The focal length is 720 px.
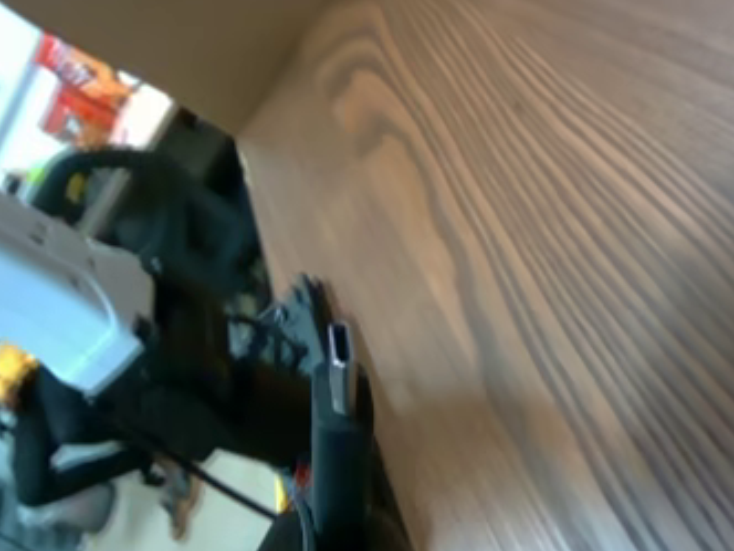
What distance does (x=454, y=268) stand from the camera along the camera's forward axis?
1.459ft

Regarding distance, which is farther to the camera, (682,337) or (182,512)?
(182,512)

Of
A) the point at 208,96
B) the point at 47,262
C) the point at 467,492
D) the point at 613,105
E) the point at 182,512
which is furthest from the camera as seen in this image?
the point at 182,512

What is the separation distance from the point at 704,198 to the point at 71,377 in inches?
12.18

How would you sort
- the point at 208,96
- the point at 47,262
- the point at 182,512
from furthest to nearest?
the point at 182,512 > the point at 208,96 > the point at 47,262

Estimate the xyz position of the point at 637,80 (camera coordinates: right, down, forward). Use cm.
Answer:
(14.2, -10.2, 38.1)

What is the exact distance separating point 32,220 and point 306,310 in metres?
0.226

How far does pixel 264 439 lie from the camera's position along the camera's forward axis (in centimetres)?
41.6

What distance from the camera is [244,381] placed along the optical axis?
1.348 feet

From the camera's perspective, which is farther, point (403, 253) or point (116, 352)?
point (403, 253)

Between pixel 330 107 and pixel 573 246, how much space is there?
1.251 feet

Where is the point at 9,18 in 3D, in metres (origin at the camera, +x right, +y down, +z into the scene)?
(-1.021, -0.733, 2.003)

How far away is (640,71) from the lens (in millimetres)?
382

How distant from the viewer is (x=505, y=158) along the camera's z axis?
44.6cm

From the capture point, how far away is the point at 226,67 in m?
0.835

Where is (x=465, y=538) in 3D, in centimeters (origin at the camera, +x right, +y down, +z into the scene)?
(4.8, 13.0, 35.4)

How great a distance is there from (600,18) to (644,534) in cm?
29.1

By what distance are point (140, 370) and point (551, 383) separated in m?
0.203

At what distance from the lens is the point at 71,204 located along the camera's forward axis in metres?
1.857

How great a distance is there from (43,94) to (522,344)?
2.070 m

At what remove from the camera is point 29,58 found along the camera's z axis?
6.735 ft

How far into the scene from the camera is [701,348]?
0.294 metres

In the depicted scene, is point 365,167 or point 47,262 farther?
point 365,167
